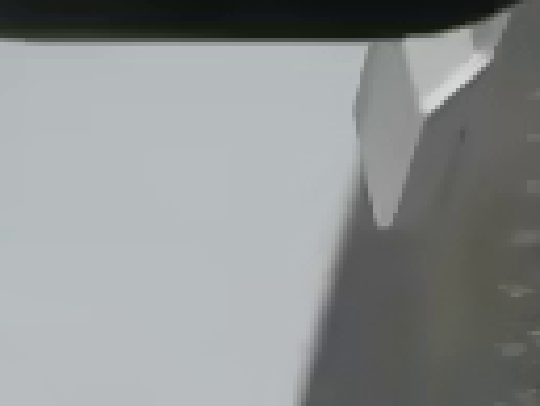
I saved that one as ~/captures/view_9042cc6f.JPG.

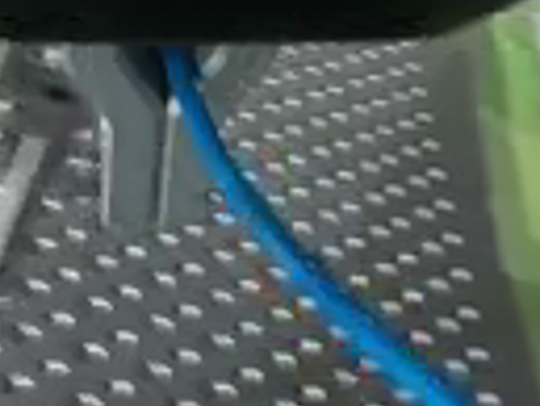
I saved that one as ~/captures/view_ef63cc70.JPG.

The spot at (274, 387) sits 387mm from the camera.
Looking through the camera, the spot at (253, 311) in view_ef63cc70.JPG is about 411mm away.
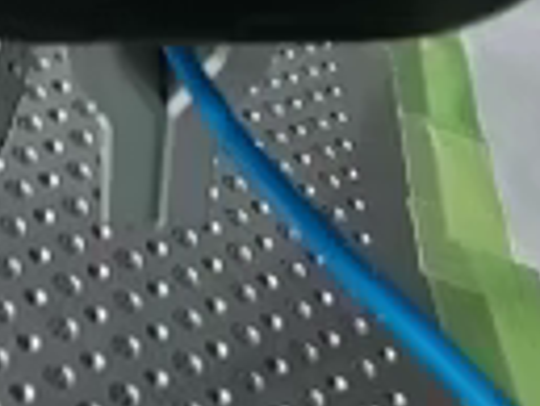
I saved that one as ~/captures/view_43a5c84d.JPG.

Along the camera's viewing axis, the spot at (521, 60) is 671mm out.
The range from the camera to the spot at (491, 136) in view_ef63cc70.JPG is 561mm.
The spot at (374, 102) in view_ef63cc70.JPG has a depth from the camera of 545mm.
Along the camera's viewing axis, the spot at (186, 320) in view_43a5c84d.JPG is 410mm out.
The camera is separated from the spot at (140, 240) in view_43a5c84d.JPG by 426mm.
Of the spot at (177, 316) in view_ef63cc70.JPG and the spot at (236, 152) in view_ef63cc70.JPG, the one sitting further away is the spot at (236, 152) in view_ef63cc70.JPG.
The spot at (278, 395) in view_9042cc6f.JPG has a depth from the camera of 352mm.
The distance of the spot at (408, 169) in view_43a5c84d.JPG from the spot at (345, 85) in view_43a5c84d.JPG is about 56mm.
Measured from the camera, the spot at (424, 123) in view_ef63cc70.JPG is 548mm away.
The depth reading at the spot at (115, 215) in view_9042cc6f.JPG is 391mm.
